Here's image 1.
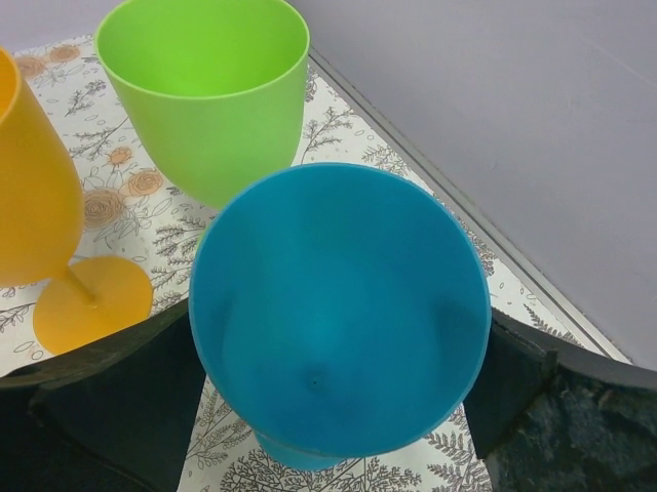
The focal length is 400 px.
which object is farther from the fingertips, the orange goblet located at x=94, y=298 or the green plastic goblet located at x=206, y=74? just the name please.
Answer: orange goblet
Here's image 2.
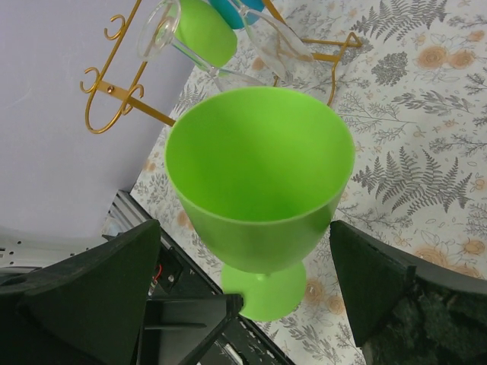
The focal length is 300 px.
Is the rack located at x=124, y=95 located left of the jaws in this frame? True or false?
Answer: true
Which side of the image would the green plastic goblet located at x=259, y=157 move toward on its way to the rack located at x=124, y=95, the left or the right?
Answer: left
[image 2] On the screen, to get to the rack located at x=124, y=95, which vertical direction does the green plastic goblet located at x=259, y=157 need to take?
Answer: up
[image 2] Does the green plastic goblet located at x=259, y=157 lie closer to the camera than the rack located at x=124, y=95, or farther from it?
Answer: closer
